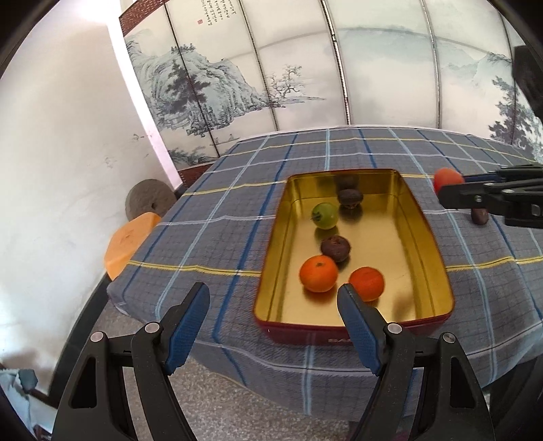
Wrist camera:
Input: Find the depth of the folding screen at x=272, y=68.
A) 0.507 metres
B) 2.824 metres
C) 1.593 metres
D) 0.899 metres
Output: D) 0.899 metres
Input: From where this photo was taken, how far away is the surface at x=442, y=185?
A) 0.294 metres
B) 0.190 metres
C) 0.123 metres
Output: C) 0.123 metres
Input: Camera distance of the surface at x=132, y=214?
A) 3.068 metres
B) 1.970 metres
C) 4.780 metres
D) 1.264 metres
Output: D) 1.264 metres
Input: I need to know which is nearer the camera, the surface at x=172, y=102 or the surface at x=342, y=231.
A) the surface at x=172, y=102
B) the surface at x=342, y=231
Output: B) the surface at x=342, y=231
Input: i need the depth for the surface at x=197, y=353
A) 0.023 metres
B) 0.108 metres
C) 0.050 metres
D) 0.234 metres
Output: D) 0.234 metres
